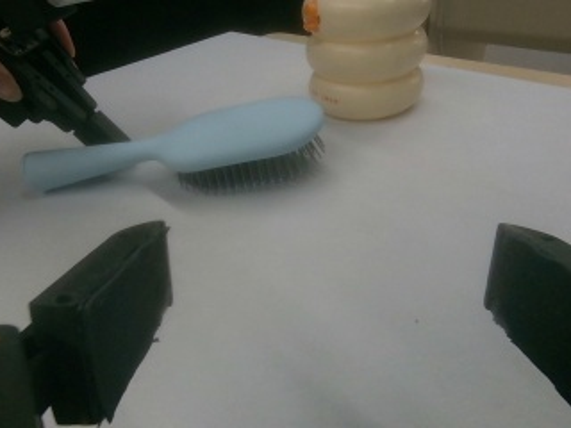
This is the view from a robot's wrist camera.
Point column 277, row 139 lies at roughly 25.4 centimetres from the camera.
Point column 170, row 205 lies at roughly 26.5 centimetres from the camera.
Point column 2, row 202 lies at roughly 28.9 centimetres from the camera.
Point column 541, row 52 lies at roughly 146.9 centimetres from the camera.
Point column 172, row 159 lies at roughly 26.3 centimetres from the camera.
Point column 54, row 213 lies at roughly 27.2 centimetres from the camera.
